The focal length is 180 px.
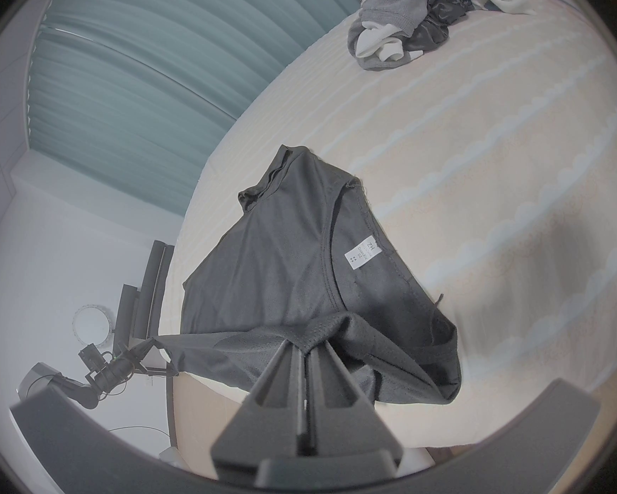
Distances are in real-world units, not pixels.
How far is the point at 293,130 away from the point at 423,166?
316mm

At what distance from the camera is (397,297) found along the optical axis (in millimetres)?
138

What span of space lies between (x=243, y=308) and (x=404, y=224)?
0.812ft

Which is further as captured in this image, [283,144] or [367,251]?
[283,144]

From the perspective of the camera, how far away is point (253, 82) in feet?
3.458

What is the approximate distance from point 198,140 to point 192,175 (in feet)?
1.541

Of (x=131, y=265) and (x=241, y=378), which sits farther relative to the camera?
(x=131, y=265)

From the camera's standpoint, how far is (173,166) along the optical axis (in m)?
1.539

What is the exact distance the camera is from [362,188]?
7.84 inches

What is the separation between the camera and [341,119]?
265 mm

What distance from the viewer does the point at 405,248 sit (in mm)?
152

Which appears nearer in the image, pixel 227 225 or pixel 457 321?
pixel 457 321

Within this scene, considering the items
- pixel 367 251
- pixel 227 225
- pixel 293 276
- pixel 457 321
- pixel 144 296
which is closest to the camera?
pixel 457 321

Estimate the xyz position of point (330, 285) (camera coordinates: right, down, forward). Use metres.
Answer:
(0.022, 0.038, 0.181)

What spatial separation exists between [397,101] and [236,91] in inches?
59.02

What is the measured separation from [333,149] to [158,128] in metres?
1.895

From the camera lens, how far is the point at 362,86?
0.845 ft

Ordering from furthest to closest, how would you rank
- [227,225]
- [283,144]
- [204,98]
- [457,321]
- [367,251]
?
[204,98]
[227,225]
[283,144]
[367,251]
[457,321]

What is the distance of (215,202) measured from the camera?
0.604 m

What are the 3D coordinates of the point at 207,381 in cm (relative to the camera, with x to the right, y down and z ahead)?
(-20.8, 28.5, 30.1)

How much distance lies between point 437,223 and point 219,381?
1.273 ft

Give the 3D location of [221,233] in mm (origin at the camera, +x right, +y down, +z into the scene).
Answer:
(-226, -35, 448)

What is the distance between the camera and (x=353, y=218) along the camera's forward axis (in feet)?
0.628
